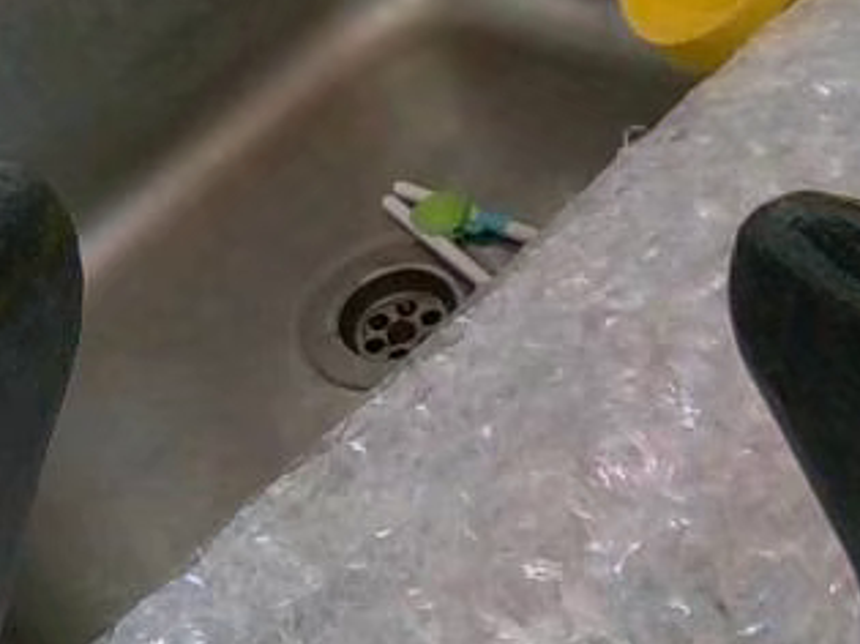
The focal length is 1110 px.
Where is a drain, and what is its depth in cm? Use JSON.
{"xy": [383, 301], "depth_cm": 47.3}
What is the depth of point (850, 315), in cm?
8.7
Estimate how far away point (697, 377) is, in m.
0.175
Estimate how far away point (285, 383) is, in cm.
45.1
